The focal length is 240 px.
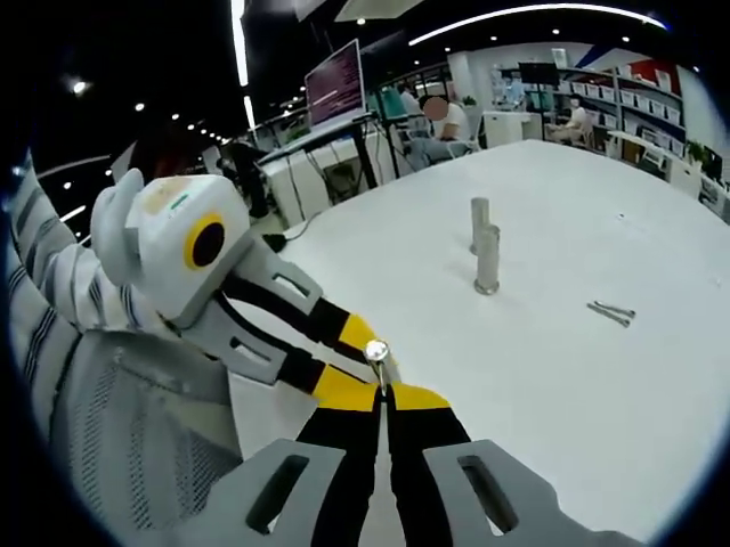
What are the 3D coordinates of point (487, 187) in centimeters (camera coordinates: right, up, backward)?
(21.4, 17.6, -40.7)

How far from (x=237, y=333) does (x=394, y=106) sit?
1886 millimetres

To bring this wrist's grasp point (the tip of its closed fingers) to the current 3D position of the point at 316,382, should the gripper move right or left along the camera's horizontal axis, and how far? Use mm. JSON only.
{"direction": "left", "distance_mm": 38}

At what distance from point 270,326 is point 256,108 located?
554.7cm

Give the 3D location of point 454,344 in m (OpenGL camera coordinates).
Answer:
(0.062, -0.053, -0.182)

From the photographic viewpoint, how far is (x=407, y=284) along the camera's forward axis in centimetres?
25.4

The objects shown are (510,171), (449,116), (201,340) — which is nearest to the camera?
(201,340)

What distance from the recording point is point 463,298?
218 mm

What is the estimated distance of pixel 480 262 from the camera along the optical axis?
19.8cm

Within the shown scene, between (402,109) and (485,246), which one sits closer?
(485,246)

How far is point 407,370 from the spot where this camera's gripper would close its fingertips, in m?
0.055

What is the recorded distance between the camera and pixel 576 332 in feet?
0.485

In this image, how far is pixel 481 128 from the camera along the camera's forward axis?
8.522ft

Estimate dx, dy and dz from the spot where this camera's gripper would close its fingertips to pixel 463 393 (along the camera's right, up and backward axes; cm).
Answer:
(5.7, -1.9, -2.2)

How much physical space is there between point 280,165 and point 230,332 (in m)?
2.191

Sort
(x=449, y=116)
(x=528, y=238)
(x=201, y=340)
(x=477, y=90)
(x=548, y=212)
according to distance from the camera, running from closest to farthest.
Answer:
1. (x=201, y=340)
2. (x=528, y=238)
3. (x=548, y=212)
4. (x=449, y=116)
5. (x=477, y=90)

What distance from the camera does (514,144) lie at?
0.696 metres

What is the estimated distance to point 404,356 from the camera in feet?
0.613

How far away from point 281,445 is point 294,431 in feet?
0.418

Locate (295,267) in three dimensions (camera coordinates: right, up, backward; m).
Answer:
(-0.053, 0.008, -0.153)

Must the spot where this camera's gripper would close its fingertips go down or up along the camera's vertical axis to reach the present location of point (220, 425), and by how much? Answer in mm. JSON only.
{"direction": "down", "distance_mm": 81}

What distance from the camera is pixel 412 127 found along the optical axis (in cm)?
234.0

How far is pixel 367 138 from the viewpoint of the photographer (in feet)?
5.807

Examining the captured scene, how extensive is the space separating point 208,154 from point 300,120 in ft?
7.043

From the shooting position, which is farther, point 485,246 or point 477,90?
point 477,90

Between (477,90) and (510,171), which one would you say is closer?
(510,171)

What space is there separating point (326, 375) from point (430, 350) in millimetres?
91
